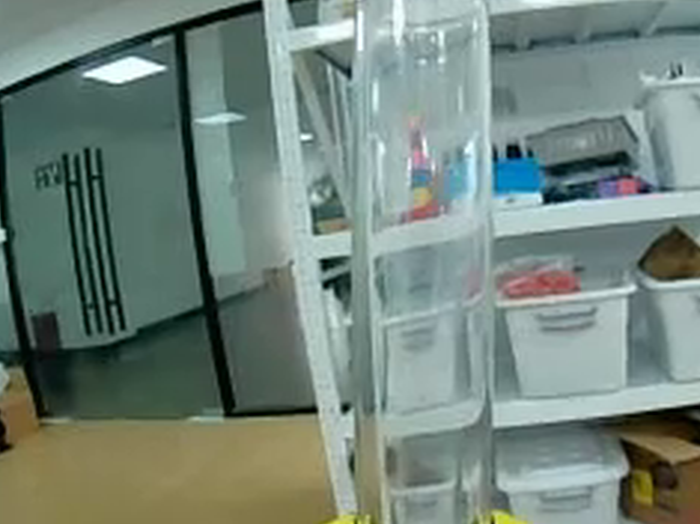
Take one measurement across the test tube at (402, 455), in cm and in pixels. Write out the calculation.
Actual size ≈ 2.0 cm
Opposite edges: (355, 455), (490, 455)
Apparent size = 490 - 355 = 135 px
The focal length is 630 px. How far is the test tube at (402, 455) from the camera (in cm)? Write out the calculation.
Depth = focal length * actual size / apparent size = 630 * 2.0 / 135 = 9.3 cm
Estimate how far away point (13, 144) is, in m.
3.434
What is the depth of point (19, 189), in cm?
345.5
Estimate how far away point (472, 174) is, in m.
0.095
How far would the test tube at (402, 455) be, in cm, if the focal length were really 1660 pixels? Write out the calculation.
Depth = focal length * actual size / apparent size = 1660 * 2.0 / 135 = 24.6 cm
